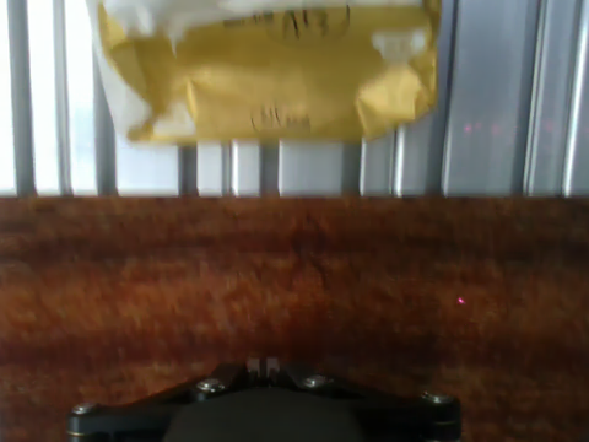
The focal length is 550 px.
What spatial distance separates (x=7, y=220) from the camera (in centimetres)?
27.0

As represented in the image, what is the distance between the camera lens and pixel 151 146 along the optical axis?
0.872 ft

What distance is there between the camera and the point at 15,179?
268mm

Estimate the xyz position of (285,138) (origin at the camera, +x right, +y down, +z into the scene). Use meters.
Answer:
(-0.004, -0.036, 0.239)

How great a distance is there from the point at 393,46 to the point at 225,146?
9.5cm

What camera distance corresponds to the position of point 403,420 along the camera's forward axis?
119 mm

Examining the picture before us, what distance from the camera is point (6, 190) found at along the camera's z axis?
0.882 ft

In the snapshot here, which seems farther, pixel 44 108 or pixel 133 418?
pixel 44 108

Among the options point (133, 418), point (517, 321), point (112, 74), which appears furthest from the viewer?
point (517, 321)

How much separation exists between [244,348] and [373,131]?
0.417 ft

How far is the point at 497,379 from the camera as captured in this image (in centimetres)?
28.6

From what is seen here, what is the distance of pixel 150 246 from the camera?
273 mm

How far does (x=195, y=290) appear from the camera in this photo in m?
0.277

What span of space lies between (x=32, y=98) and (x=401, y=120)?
173 mm

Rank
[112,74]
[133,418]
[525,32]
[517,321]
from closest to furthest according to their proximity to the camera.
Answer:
[133,418] < [112,74] < [525,32] < [517,321]

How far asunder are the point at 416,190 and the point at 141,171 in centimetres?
13.4

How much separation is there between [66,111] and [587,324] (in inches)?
10.80

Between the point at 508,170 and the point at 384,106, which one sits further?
the point at 508,170

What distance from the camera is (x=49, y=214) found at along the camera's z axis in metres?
0.269

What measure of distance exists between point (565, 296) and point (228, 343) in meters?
0.168

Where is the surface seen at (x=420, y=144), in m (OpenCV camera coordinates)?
(0.060, -0.037, 0.267)

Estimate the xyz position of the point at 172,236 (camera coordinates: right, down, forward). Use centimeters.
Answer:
(-6.0, 0.8, 27.2)

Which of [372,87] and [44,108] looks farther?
[44,108]
